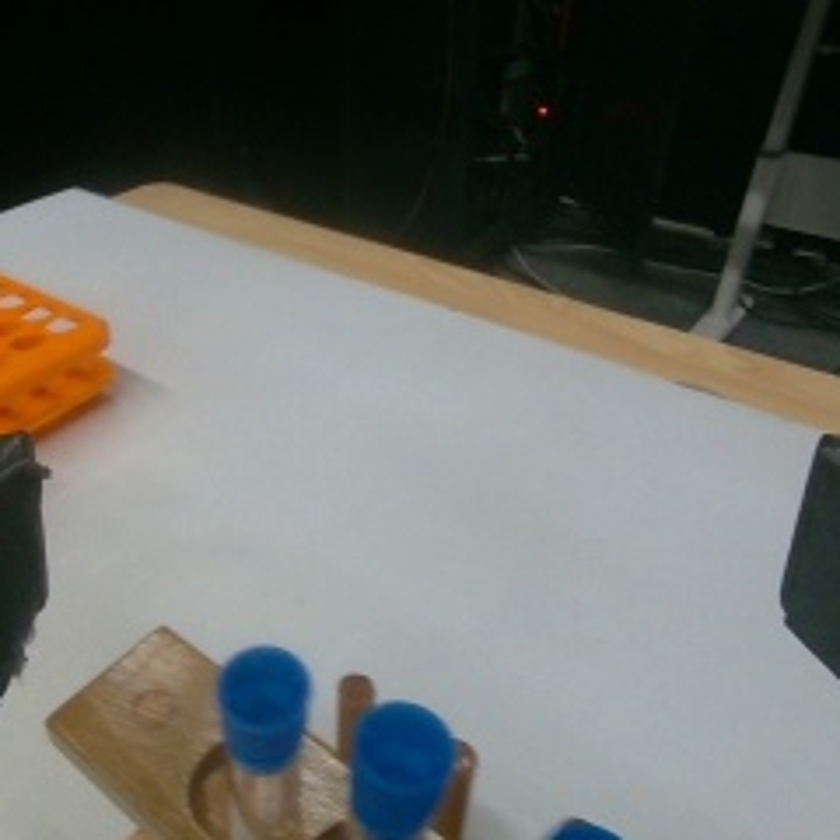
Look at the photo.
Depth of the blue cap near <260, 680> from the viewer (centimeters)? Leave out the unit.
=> 13.0
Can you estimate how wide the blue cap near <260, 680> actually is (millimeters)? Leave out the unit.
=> 14
